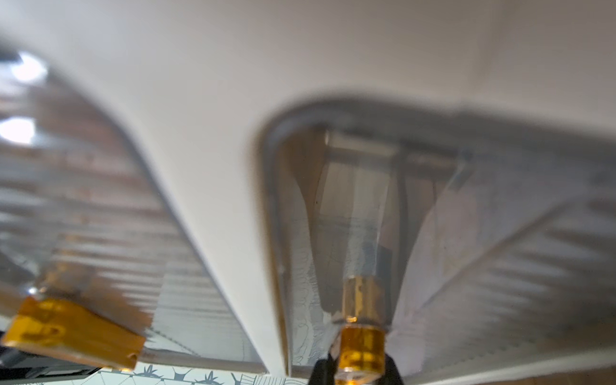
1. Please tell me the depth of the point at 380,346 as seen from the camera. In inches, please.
3.5 inches
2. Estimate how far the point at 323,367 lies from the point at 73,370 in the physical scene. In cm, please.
19.4 centimeters
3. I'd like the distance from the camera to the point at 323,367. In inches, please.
3.4 inches
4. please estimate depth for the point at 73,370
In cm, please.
20.8 centimeters
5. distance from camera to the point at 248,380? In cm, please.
63.2 centimeters
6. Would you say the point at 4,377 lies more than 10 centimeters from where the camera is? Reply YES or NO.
YES
